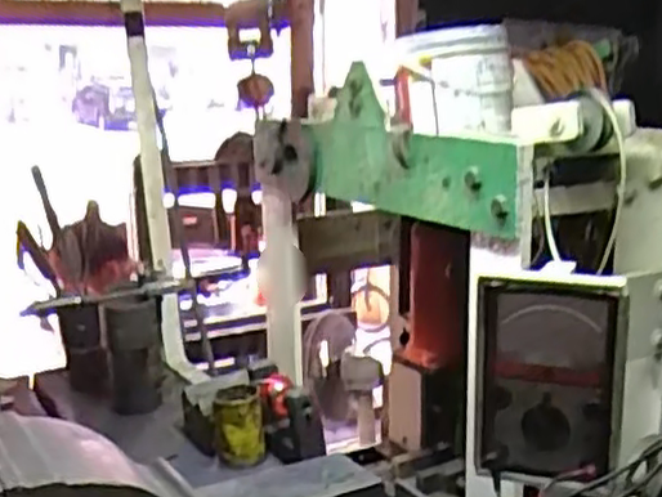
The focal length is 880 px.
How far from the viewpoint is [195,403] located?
4.697ft

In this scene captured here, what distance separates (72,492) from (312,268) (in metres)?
0.998

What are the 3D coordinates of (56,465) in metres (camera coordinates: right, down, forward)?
(-0.236, 0.188, 0.779)

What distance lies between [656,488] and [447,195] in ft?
1.562

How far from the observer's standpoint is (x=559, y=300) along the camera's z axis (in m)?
0.701

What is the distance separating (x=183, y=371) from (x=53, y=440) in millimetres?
827

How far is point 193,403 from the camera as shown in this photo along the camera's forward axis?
1.436 m

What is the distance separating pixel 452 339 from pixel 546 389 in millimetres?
843

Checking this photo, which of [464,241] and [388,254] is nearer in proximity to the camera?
[464,241]

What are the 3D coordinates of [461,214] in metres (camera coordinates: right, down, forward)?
(0.182, -0.047, 1.220)

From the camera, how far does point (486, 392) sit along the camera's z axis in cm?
74.2

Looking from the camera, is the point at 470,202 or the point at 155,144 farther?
the point at 155,144

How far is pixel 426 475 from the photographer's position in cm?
152.3

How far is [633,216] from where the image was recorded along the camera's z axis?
4.390 ft

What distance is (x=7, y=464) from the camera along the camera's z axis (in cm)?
78.3

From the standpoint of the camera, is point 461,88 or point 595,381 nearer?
point 595,381

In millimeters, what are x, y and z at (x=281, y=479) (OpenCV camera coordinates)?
(-56, 262, 998)

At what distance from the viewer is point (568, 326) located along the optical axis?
0.705 metres

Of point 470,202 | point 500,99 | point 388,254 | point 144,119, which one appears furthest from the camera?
point 388,254

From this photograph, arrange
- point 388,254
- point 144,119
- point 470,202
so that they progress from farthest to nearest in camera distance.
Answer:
point 388,254 > point 144,119 > point 470,202

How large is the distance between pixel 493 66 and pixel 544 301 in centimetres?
66.6

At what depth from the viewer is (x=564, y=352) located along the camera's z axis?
28.09 inches

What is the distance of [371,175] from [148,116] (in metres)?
0.427
